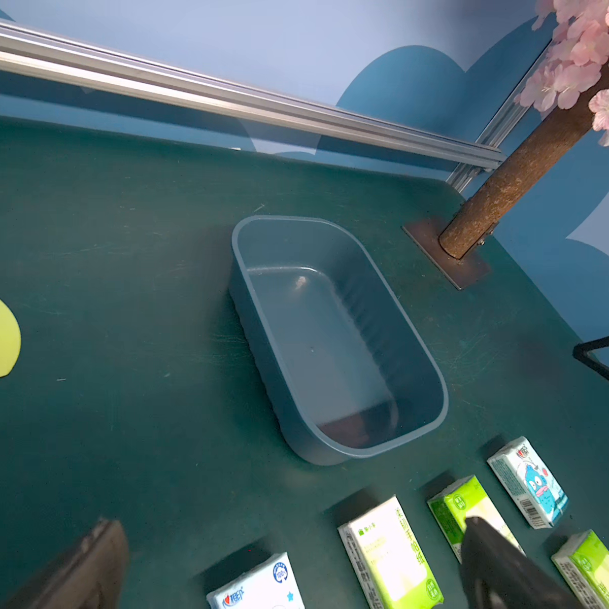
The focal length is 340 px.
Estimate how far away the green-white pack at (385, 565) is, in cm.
26.0
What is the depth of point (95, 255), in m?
0.318
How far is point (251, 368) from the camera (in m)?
0.317
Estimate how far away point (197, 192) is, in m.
0.420
